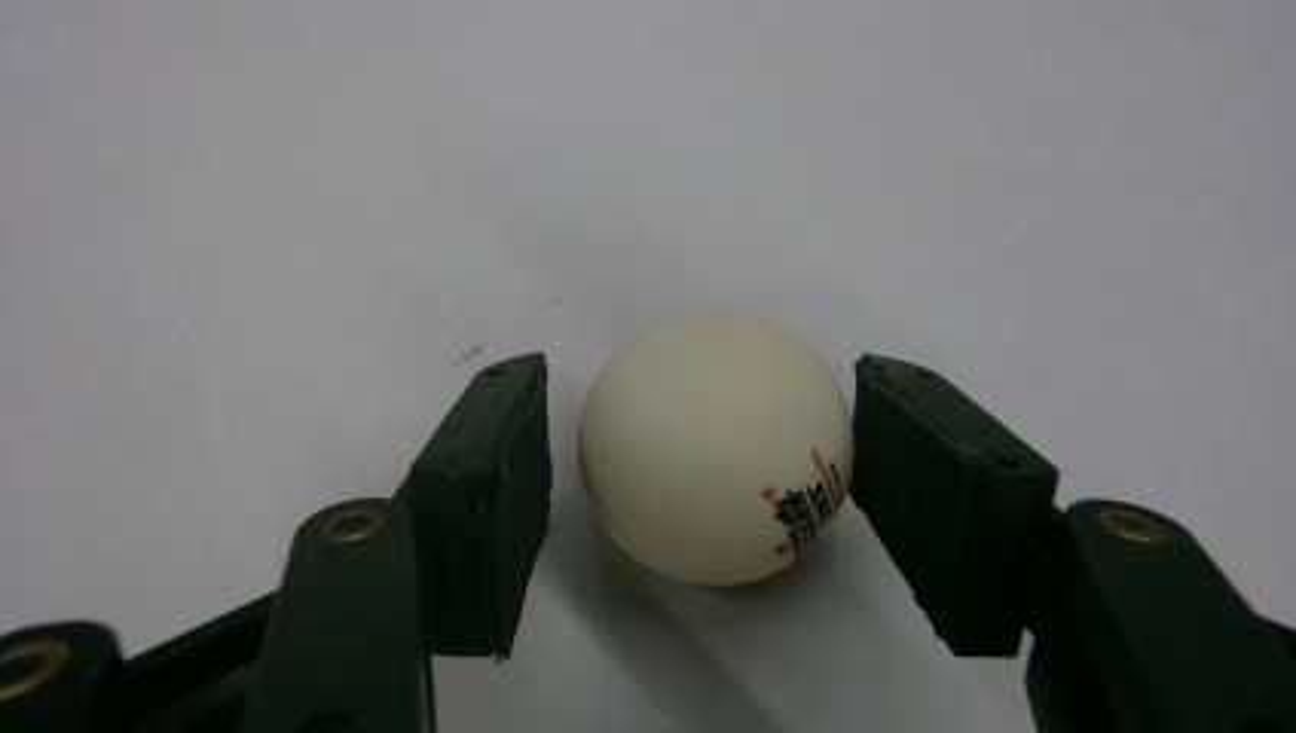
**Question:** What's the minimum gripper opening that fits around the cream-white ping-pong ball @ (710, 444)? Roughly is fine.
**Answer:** 0.03 meters

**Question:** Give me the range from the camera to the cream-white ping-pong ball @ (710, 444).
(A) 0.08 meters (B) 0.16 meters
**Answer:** A

